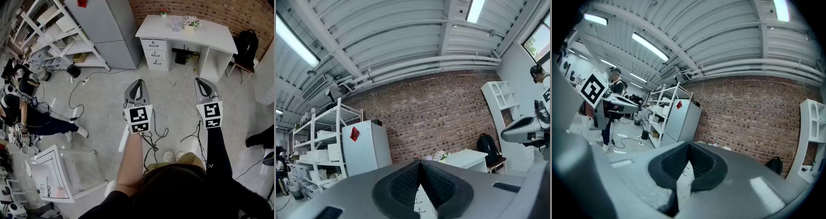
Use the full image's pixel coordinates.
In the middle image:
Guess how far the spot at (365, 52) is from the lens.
56.8 inches

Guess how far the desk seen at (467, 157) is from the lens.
34.9 inches

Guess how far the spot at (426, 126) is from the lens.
59.3 inches

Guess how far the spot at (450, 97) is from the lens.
65.4 inches

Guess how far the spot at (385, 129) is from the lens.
58.1 inches

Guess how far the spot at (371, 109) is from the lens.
69.3 inches

